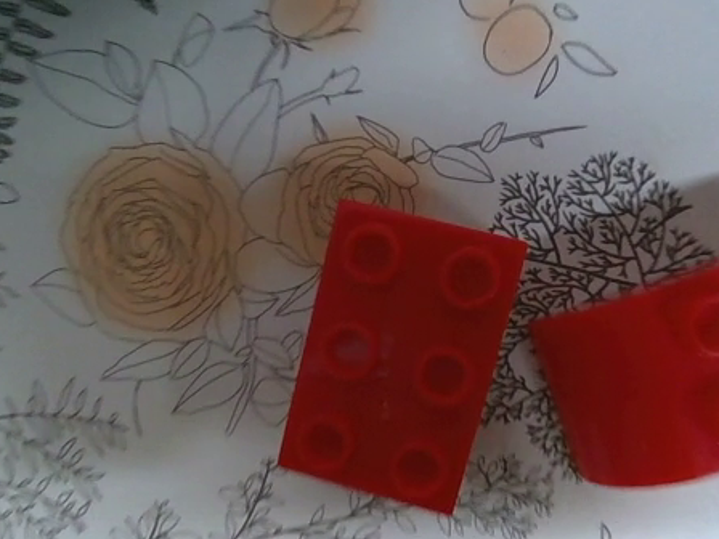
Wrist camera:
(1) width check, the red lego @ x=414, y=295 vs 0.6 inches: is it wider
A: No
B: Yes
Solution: B: Yes
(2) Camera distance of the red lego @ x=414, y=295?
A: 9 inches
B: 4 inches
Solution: B: 4 inches
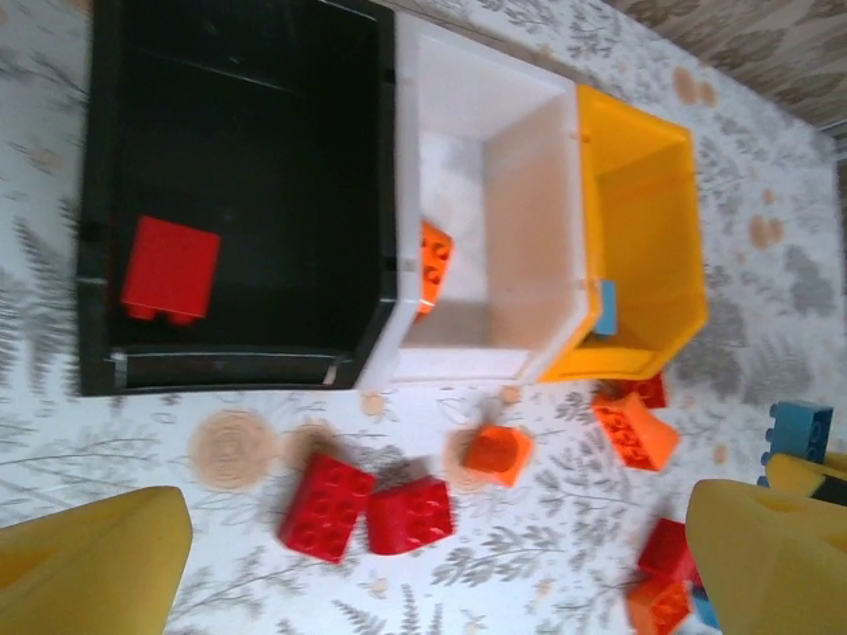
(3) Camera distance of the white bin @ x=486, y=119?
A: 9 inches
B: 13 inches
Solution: B: 13 inches
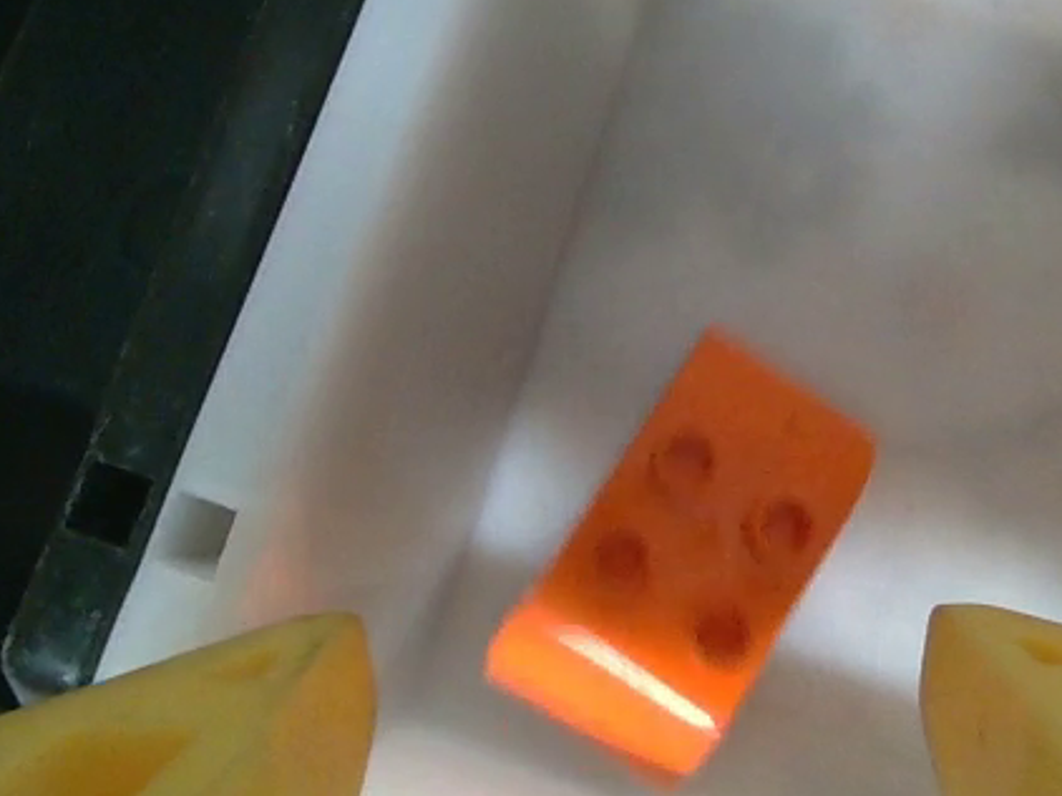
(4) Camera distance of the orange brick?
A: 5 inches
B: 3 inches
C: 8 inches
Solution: A: 5 inches
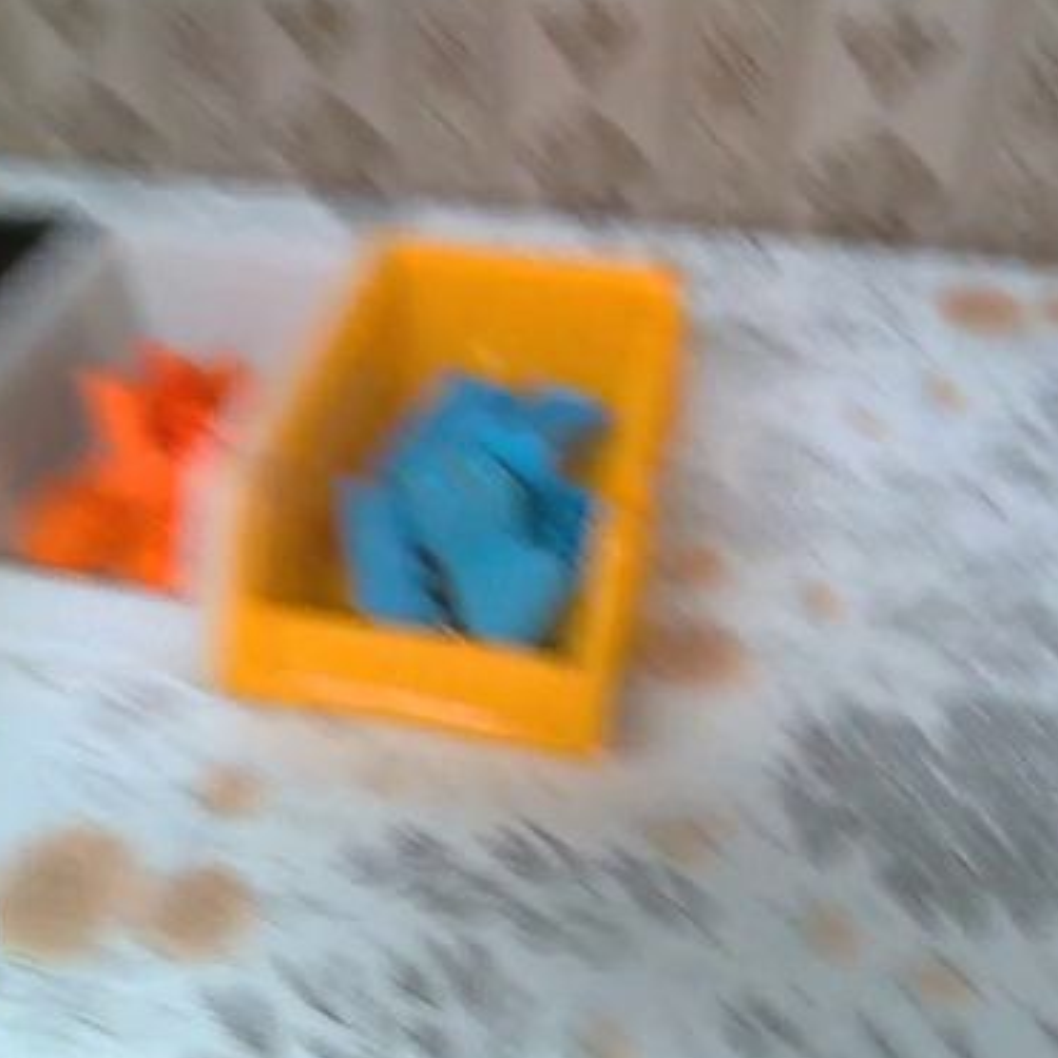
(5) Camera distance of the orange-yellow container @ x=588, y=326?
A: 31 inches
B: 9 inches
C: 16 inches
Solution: C: 16 inches
